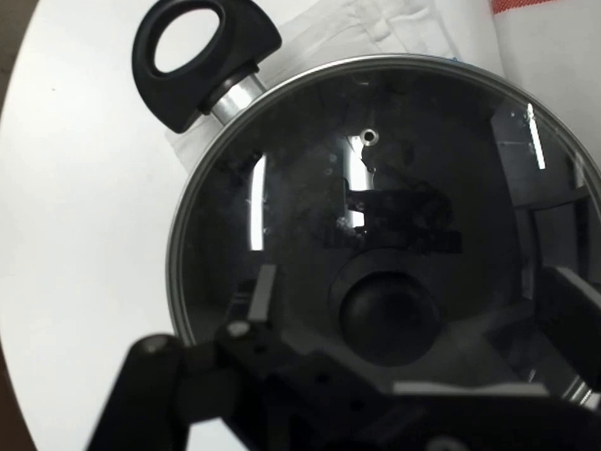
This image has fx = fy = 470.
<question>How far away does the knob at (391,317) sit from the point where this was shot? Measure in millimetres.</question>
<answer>208 millimetres, roughly.</answer>
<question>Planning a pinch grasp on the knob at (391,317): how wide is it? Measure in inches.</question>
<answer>Somewhere near 1.6 inches.</answer>
